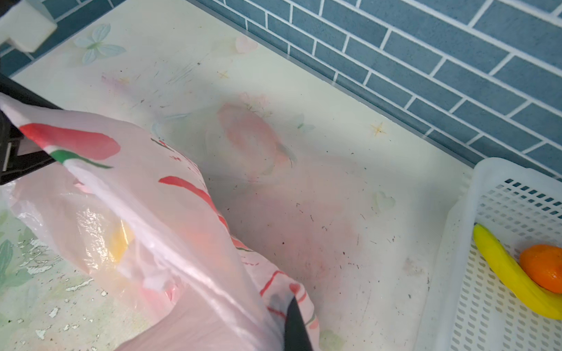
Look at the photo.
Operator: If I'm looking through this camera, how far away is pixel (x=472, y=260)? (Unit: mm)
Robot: 368 mm.
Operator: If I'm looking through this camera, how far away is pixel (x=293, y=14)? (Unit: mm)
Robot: 457 mm.
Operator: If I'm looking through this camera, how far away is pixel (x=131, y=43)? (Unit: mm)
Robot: 507 mm.
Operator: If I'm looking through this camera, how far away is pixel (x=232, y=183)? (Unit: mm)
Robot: 399 mm.
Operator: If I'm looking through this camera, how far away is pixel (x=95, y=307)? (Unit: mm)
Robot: 321 mm.
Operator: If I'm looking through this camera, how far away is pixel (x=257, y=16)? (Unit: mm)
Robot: 515 mm.
